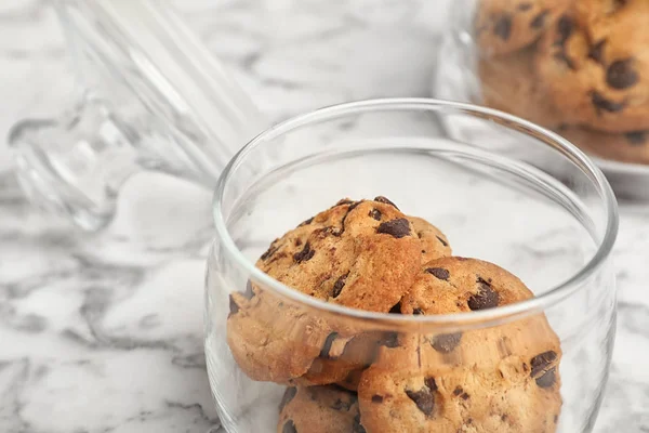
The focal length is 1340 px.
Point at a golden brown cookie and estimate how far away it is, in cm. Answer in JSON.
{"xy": [335, 275], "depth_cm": 33.3}
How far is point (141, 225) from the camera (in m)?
0.475
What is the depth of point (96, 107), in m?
0.488
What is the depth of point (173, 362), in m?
0.405
